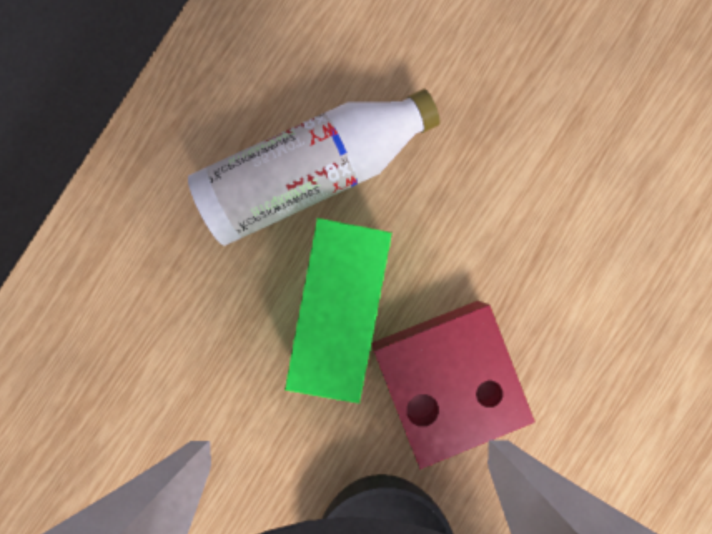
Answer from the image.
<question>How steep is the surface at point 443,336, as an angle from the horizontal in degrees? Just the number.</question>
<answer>0</answer>
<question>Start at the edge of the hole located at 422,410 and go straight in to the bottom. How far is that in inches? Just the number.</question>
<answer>0.8</answer>
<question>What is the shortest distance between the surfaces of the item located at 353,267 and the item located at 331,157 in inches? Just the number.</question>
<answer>0.5</answer>
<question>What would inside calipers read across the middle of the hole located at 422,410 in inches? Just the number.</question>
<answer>1.0</answer>
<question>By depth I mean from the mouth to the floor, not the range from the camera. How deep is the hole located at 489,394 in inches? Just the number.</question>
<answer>0.8</answer>
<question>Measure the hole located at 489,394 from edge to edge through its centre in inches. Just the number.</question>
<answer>0.8</answer>
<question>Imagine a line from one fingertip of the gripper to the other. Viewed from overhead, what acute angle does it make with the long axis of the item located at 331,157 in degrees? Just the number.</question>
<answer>25</answer>
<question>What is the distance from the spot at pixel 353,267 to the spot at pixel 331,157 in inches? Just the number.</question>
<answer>3.1</answer>
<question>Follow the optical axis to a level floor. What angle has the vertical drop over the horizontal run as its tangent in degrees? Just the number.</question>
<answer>87</answer>
